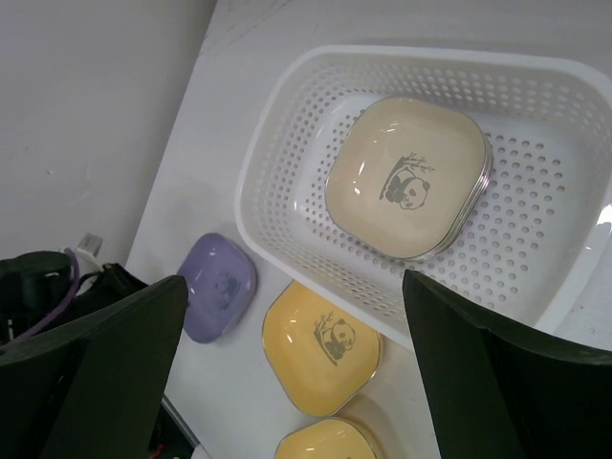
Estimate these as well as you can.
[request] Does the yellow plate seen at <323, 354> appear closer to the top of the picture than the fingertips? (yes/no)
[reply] no
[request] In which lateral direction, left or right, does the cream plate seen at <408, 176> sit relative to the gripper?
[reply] right
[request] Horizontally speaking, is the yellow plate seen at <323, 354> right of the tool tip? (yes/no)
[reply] yes
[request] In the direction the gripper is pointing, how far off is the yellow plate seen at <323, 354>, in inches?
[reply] 3.7
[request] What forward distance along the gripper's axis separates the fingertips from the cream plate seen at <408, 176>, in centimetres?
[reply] 21.2
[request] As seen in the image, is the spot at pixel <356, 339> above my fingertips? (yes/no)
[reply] no
